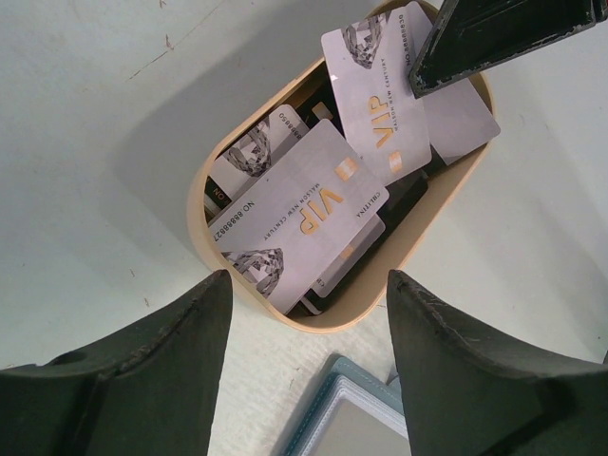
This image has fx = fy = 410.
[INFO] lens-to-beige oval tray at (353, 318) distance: 0.184 m
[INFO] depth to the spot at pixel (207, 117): 0.209 m
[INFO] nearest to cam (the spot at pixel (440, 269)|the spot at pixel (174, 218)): the spot at pixel (174, 218)
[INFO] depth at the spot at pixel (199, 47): 0.210 m
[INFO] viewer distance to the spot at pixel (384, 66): 0.210 m
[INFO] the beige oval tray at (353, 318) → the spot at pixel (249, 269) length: 0.053 m
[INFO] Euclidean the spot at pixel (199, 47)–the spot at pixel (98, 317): 0.140 m
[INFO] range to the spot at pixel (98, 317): 0.180 m
